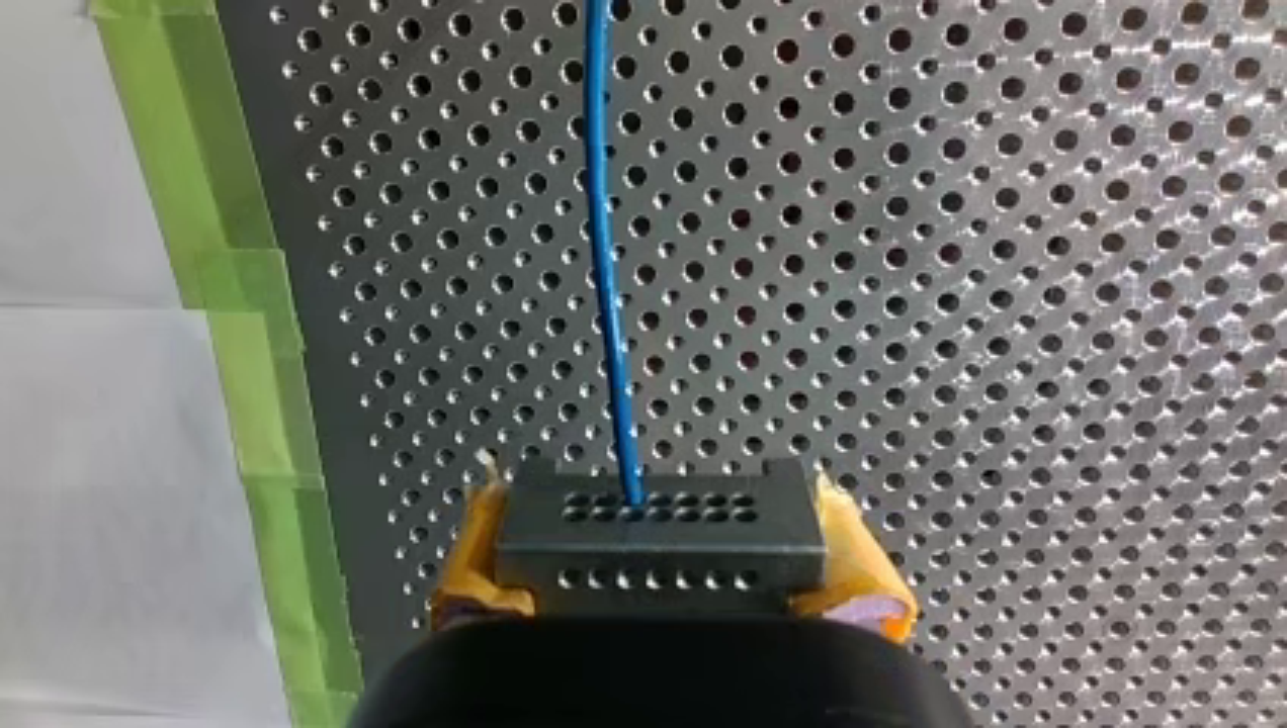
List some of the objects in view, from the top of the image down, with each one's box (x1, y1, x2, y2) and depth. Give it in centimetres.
- green tape: [91, 0, 361, 728]; 36.0 cm
- white paper sheet: [0, 0, 179, 306]; 39.1 cm
- white paper sheet: [0, 309, 288, 728]; 47.7 cm

